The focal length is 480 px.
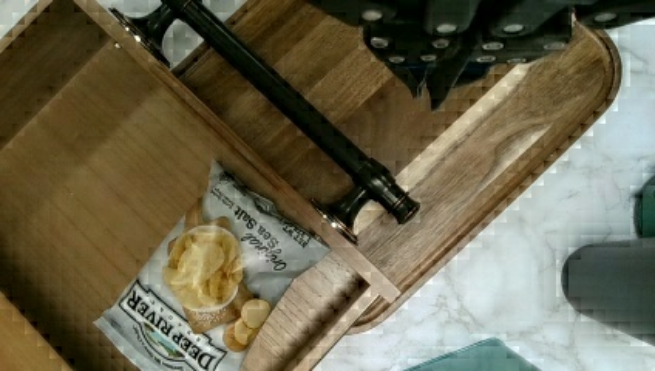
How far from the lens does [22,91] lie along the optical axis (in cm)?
43.3

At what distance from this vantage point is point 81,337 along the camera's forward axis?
43.2cm

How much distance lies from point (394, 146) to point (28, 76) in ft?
1.11

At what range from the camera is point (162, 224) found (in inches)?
17.36

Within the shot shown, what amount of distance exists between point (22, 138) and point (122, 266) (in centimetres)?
16.0

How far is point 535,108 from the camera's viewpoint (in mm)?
458

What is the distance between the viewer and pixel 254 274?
0.39 metres

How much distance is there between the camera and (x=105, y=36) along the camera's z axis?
0.46m

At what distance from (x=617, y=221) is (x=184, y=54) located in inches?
17.69

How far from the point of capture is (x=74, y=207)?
0.45 metres

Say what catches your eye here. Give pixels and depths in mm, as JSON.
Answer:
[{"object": "darker tray", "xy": [495, 153], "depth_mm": 456}, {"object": "handle", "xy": [294, 107], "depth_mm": 393}]

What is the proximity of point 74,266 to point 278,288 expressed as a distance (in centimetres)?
19.3

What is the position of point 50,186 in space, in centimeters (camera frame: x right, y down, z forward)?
(-26.7, 0.5, 44.9)

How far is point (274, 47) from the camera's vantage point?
47.0 cm

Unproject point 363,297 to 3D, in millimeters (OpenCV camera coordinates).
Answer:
(22, 87, 356)

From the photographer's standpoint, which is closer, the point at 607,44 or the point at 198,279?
the point at 198,279

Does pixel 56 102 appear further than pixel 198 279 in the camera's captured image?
Yes
